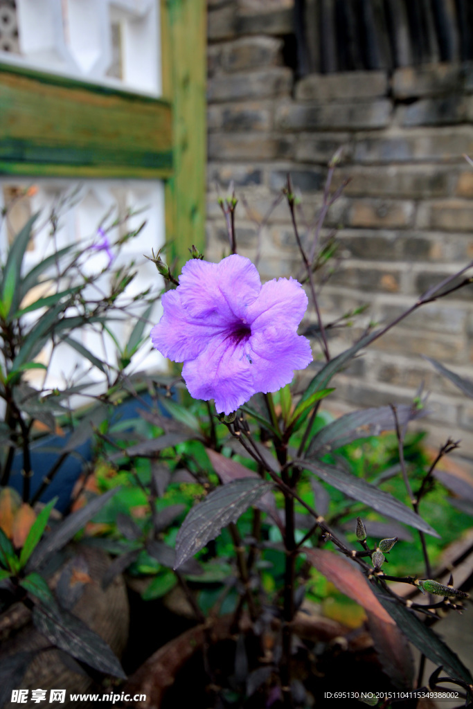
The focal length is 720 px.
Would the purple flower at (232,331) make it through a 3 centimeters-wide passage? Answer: No
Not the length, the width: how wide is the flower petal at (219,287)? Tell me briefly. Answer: 2.4 centimeters, roughly.
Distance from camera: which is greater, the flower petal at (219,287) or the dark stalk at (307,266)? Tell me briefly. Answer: the dark stalk
